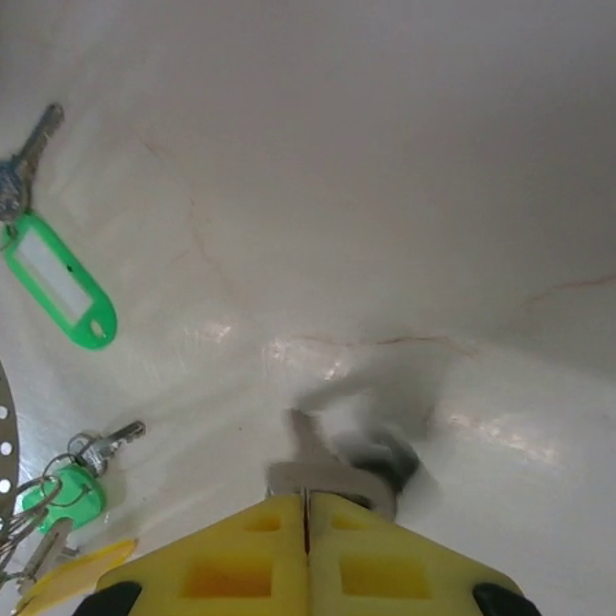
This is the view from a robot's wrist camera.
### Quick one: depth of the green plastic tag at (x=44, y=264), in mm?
166mm

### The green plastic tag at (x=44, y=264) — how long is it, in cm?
5cm

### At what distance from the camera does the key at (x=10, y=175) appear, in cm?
16cm

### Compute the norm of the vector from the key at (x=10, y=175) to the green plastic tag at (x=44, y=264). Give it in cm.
3cm

